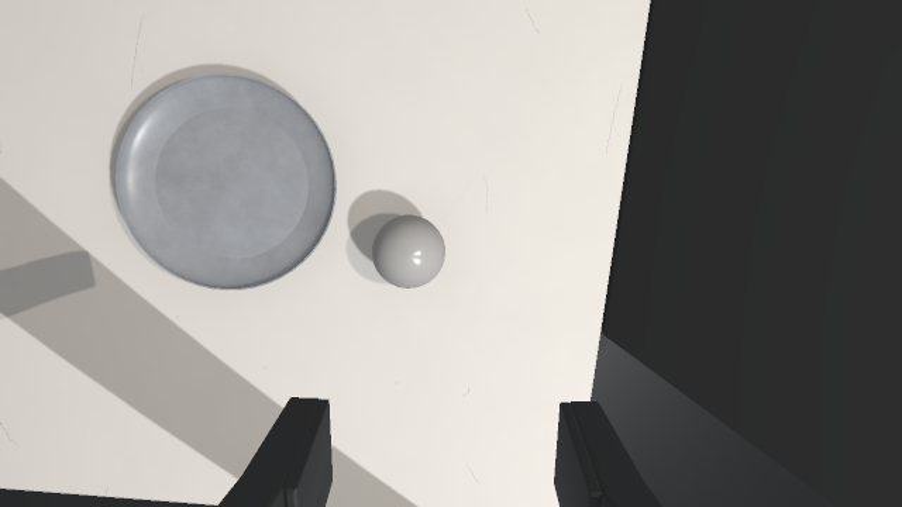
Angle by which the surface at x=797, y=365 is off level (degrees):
90
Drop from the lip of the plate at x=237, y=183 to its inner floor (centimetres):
1.3
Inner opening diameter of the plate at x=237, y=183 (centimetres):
16.2
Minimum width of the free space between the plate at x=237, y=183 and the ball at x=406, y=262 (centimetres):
3.7
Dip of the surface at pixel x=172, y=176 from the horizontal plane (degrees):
0
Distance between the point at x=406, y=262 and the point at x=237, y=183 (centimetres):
15.3
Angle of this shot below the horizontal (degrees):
83
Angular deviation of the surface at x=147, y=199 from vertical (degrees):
70
